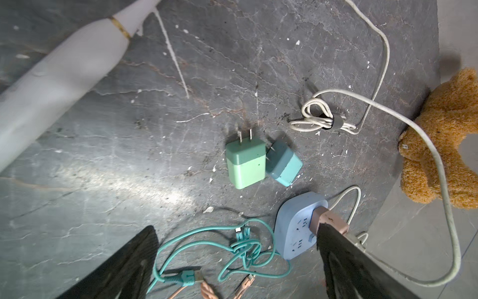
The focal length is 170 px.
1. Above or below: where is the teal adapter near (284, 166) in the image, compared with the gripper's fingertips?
In the image, the teal adapter near (284, 166) is above the gripper's fingertips.
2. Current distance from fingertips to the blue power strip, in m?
It's 0.202 metres.
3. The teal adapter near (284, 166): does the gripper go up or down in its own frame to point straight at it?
Shift down.
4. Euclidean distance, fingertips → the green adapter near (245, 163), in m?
About 0.088 metres from the green adapter near (245, 163).
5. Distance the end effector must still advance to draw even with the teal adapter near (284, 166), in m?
The teal adapter near (284, 166) is 0.112 metres ahead.
